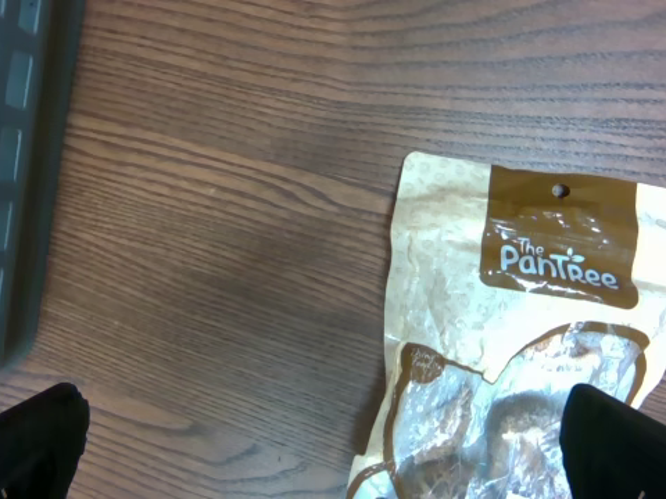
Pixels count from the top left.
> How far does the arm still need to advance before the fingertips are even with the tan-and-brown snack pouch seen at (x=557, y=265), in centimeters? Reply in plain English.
The tan-and-brown snack pouch seen at (x=557, y=265): 11.4 centimeters.
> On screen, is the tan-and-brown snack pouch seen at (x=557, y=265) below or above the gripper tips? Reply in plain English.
The tan-and-brown snack pouch seen at (x=557, y=265) appears above the gripper tips in the picture.
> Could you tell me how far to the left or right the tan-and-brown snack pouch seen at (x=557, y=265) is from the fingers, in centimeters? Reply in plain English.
11.2 centimeters right, approximately.
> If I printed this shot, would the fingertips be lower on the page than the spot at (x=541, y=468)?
No.
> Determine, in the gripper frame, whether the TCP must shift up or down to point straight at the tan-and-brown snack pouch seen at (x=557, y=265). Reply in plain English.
It's down.
